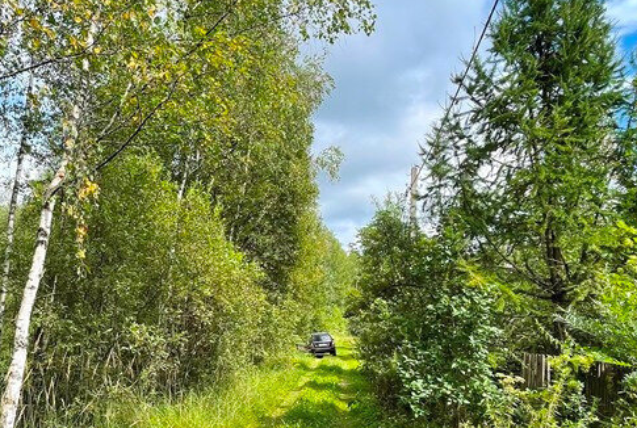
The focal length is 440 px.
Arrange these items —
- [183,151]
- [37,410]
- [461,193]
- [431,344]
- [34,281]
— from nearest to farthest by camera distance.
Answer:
[34,281] < [37,410] < [431,344] < [461,193] < [183,151]

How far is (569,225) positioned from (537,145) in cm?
163

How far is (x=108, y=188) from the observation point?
7.56 m

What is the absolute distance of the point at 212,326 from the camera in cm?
1043

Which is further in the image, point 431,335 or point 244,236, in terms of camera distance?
point 244,236

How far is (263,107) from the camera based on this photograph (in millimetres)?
9763

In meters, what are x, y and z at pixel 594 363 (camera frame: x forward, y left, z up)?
(6.60, -3.46, -2.09)

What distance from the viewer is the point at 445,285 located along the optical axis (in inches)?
345

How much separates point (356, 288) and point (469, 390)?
6757mm

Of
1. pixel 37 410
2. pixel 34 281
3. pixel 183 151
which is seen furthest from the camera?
pixel 183 151

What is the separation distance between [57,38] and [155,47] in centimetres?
109

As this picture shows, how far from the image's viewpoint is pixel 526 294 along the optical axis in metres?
8.84

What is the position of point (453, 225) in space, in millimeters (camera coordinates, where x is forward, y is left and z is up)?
(9459, -2372, -380)

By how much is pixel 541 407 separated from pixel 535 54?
713 centimetres

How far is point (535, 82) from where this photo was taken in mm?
9890

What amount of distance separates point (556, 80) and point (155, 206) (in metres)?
7.83

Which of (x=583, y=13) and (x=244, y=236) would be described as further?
(x=244, y=236)

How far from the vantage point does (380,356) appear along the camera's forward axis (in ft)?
35.4

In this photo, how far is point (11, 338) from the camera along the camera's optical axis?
274 inches

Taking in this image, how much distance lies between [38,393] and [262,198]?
1275 cm

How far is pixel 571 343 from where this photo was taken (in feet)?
19.0

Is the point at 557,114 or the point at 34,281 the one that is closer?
the point at 34,281

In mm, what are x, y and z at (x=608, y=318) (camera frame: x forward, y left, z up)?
(6112, -3292, -1374)
